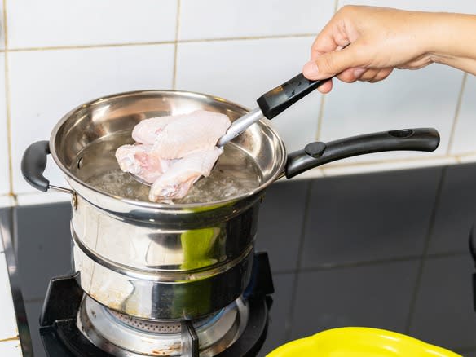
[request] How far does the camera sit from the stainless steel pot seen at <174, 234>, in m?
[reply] Around 1.089m
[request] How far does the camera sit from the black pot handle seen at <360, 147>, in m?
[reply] Around 1.171m
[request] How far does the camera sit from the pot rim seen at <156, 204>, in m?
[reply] Around 1.052m
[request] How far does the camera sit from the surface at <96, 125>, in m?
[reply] Around 1.247m
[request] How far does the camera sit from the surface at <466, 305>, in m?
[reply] Around 1.277m
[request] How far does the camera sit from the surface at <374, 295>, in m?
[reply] Around 1.286m
